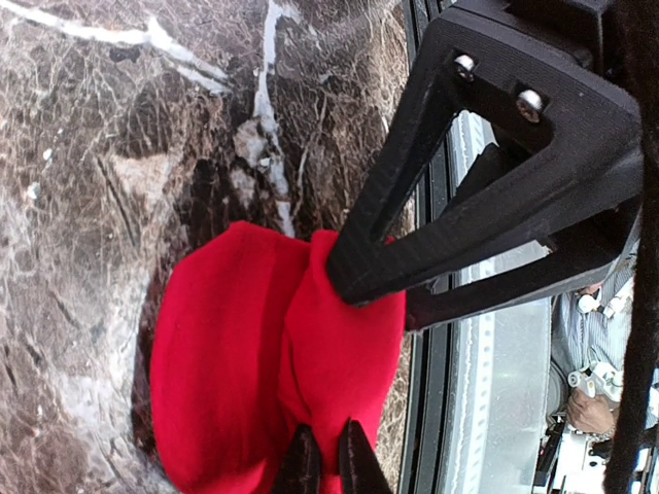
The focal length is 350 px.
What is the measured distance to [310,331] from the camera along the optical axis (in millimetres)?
86

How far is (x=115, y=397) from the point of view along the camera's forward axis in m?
0.064

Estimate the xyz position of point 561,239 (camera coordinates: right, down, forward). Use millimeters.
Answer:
(76, -3, 94)

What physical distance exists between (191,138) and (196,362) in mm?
56

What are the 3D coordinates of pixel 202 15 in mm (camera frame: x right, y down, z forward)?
(-37, -72, 89)

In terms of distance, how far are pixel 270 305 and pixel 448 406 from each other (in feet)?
0.486

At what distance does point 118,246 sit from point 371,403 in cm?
7.2

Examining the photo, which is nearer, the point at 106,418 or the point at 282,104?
the point at 106,418

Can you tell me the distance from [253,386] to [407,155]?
6.8 centimetres

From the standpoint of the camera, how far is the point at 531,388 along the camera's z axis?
1.198 feet

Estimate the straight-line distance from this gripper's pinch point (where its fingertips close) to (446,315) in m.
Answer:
0.052

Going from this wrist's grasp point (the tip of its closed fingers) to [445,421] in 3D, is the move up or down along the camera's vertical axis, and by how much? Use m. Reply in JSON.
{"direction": "down", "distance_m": 0.048}

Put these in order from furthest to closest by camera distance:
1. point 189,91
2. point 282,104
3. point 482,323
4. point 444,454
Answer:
point 482,323
point 444,454
point 282,104
point 189,91

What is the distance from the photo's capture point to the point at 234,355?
80mm

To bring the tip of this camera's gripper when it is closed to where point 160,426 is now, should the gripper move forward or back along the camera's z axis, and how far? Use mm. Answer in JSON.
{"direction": "back", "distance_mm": 23}

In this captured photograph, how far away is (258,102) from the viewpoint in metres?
0.103

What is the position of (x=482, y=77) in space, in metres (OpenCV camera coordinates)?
(0.037, -0.039, 0.069)

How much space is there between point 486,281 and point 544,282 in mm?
19

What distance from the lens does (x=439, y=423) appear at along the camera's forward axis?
172 millimetres

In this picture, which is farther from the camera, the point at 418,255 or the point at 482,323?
the point at 482,323

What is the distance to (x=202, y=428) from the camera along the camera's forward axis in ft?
0.234

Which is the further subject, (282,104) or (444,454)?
(444,454)

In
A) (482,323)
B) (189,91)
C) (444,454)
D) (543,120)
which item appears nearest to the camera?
(543,120)

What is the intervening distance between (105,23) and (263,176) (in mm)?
64

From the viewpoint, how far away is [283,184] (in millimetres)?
108

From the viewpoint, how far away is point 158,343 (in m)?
0.071

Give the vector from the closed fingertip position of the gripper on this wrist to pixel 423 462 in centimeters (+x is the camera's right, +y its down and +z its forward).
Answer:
(5.2, 6.0, 6.7)
